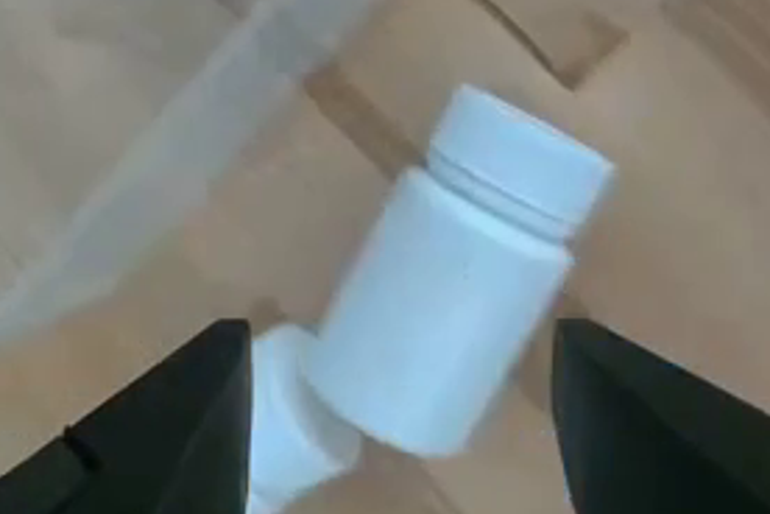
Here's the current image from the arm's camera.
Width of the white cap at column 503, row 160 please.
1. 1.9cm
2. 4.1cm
1. 1.9cm
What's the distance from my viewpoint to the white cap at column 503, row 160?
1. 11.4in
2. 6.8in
2. 6.8in
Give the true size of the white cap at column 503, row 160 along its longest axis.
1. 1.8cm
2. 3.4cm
2. 3.4cm
